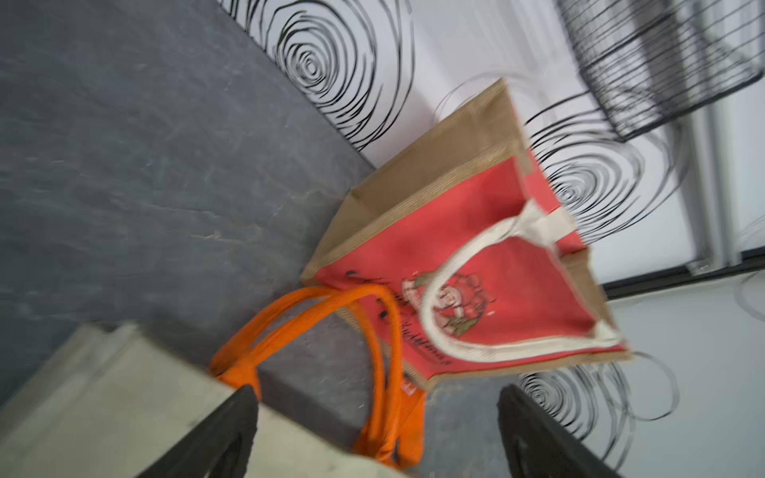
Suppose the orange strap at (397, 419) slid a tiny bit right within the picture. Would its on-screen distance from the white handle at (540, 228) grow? no
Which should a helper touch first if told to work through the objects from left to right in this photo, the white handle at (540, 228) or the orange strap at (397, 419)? the orange strap
